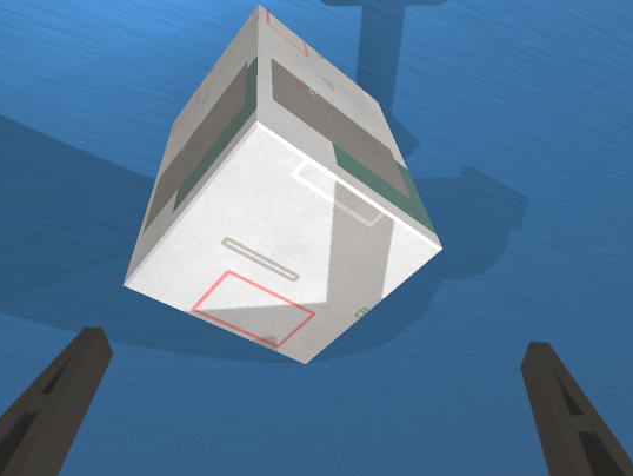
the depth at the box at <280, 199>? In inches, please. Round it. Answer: 5
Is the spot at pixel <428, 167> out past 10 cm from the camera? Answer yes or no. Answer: yes
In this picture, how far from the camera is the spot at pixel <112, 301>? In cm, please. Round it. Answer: 27
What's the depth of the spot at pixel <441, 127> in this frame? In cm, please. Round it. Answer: 22
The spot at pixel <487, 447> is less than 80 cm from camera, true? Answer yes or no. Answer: yes
